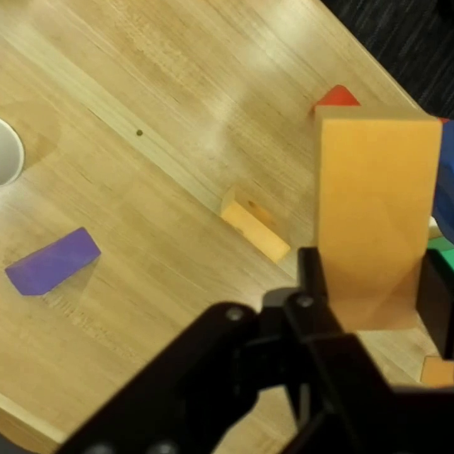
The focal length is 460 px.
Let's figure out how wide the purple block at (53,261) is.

Around 4.2 cm.

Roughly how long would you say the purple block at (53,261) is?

Around 9.7 cm.

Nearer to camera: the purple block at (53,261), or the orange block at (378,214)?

The orange block.

